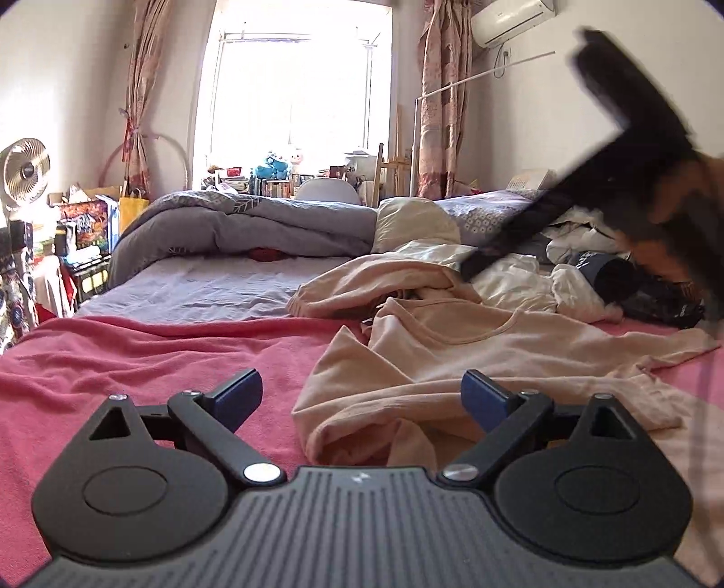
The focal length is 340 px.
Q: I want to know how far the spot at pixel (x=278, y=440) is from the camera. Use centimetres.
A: 20.3 centimetres
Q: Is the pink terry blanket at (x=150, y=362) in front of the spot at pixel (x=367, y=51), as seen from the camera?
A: yes
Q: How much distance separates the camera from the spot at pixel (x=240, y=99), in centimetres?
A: 251.5 centimetres
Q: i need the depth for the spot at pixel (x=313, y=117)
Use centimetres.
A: 274.6 centimetres
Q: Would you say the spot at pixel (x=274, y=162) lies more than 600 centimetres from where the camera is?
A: no
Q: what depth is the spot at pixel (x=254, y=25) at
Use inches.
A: 88.0 inches
